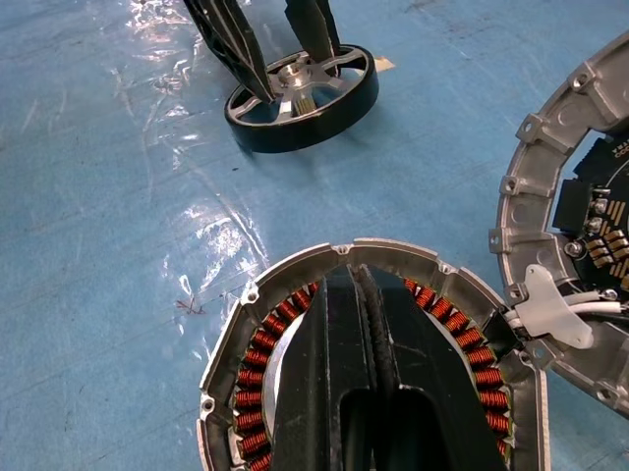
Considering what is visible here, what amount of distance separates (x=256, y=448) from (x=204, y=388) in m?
0.023

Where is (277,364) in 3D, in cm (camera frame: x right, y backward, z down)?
(-1.0, -12.3, 4.0)

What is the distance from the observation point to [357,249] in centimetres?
13.5

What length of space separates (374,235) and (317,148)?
2.61 inches

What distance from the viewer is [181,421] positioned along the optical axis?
14.1cm

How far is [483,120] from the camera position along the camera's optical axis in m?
0.222

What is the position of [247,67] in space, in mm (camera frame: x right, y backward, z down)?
(-29, -184, -81)

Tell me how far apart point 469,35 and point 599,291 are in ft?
0.801

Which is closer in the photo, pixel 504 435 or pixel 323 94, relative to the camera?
pixel 504 435

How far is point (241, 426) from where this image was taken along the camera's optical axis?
11.4cm

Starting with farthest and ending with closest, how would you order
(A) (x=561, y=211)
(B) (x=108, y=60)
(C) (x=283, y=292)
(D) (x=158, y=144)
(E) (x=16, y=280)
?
(B) (x=108, y=60) > (D) (x=158, y=144) > (E) (x=16, y=280) > (C) (x=283, y=292) > (A) (x=561, y=211)

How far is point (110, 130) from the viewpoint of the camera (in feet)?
0.791

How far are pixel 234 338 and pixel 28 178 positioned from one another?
18.2 cm

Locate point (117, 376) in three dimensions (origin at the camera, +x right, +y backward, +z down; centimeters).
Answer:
(-7.6, -15.3, 5.5)

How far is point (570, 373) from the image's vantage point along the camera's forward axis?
0.096m

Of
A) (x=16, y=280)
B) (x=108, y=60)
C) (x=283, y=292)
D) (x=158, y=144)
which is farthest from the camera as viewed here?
(x=108, y=60)

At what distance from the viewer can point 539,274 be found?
10.2 centimetres

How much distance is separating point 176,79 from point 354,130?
132 millimetres

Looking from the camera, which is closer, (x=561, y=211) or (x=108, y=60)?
(x=561, y=211)

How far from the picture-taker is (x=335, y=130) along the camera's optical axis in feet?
0.640

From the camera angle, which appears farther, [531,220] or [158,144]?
[158,144]

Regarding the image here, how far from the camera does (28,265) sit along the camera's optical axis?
18.7cm

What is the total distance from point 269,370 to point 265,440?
2.0 centimetres
